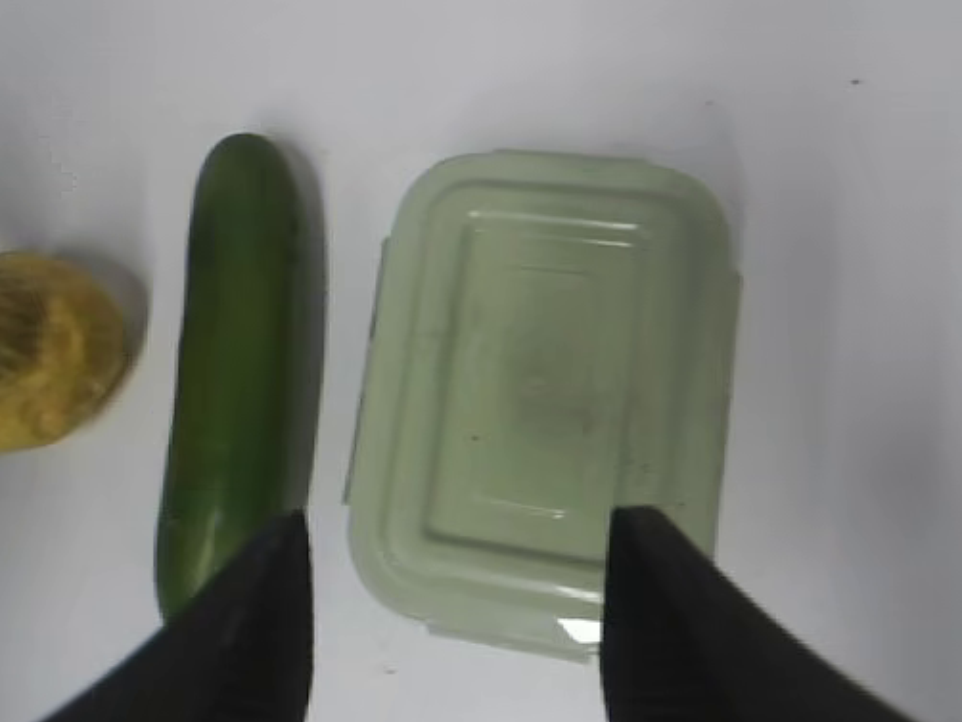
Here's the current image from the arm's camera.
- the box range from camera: 26.8 centimeters
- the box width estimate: 10.6 centimeters
